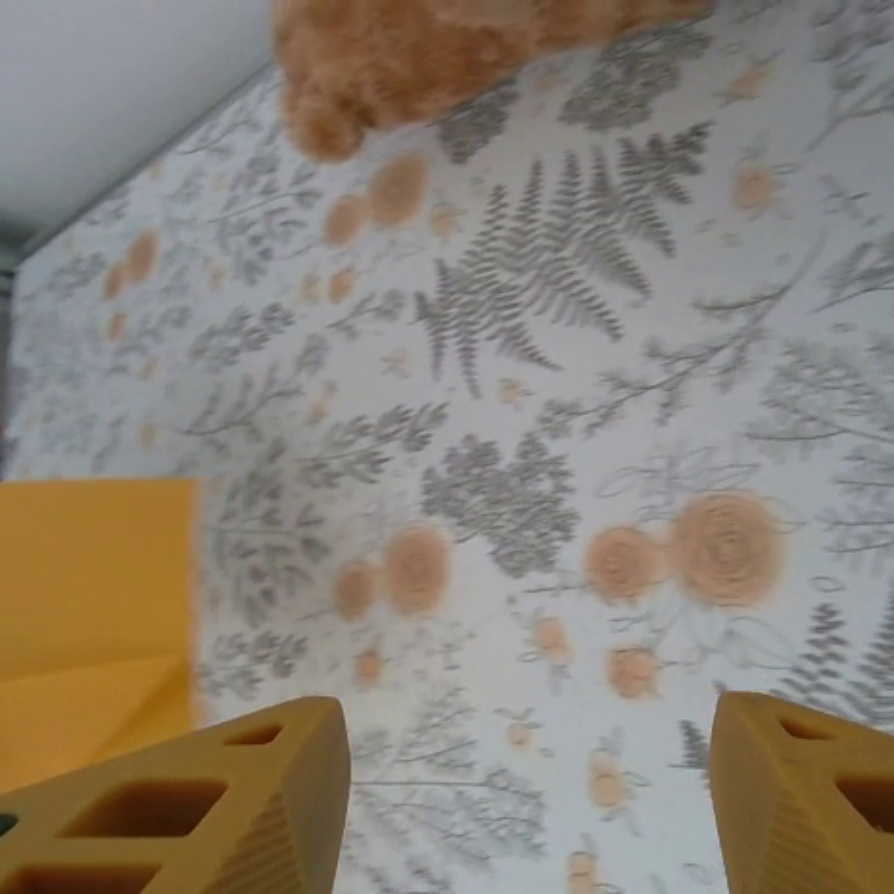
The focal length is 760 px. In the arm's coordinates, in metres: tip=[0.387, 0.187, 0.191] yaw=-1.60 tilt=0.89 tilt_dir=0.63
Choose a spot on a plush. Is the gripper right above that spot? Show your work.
Plush: at (409, 58)
Spot straight below the gripper: (871, 661)
Gap right in the image ≈ -0.138 m
Gap up in the image ≈ 0.235 m
Image right, in the arm's axes = (cos(yaw), sin(yaw)) = (cos(-1.60), sin(-1.60)) = (-0.029, -1.000)
Image up, in the arm's axes = (-sin(yaw), cos(yaw)) = (1.000, -0.029)
Move = gap right × image right + gap up × image up = -0.138 × (-0.029, -1.000) + 0.235 × (1.000, -0.029) = (0.239, 0.131) m
Target = tip + move = (0.387, 0.187) + (0.239, 0.131) = (0.626, 0.318) m
Length of the move = √(0.239² + 0.131²) = 0.273 m
Lined up (within 0.02 m)? 0.273 ≥ 0.02, so no
